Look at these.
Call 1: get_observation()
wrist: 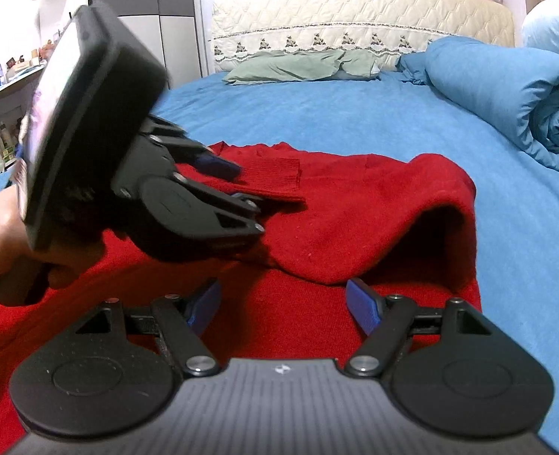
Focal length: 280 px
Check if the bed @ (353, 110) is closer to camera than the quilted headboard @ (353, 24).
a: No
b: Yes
b
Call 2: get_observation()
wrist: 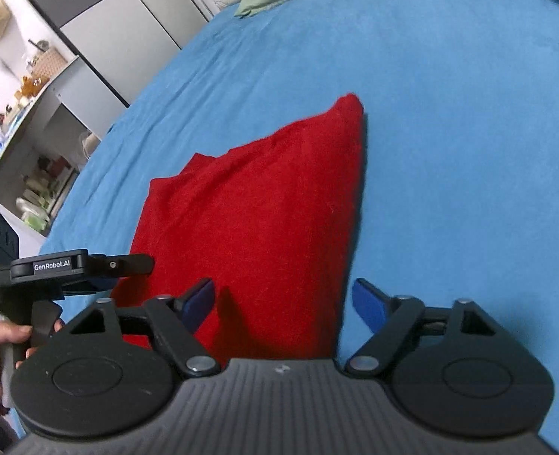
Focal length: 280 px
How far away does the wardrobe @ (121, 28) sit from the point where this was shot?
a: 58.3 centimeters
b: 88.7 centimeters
b
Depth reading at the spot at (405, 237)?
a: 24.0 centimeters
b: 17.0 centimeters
b
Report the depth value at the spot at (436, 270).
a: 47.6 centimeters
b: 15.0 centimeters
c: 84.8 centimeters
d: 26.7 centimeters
b
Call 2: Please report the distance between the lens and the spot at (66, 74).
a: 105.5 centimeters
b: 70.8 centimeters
b
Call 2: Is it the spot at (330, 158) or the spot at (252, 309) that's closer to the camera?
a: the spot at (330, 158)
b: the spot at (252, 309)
b
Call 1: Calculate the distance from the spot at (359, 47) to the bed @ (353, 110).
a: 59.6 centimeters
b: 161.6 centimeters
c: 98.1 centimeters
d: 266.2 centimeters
c
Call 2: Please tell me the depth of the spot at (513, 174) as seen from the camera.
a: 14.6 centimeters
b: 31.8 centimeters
a
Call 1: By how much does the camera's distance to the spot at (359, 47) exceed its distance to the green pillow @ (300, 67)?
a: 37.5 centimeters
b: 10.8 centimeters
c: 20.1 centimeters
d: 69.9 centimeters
c
